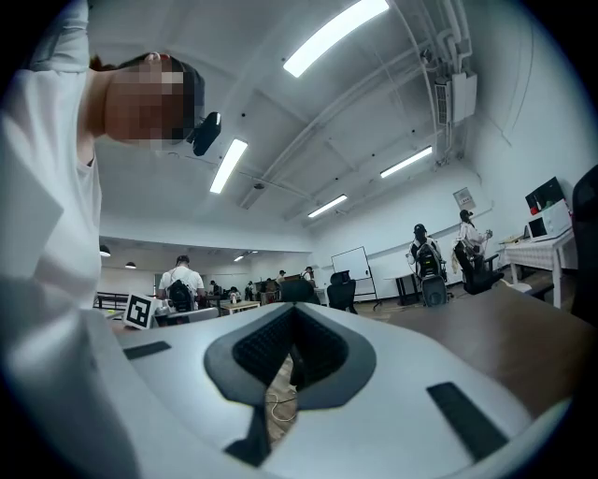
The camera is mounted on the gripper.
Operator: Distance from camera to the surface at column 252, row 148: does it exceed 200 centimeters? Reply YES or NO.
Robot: YES
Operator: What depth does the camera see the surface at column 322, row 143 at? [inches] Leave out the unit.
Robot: 100.9
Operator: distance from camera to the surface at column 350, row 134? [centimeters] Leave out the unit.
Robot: 236.4
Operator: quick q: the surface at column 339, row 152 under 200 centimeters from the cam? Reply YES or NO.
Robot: NO
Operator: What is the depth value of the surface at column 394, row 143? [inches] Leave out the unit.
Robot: 98.6
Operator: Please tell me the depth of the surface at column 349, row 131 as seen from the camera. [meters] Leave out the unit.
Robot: 2.304
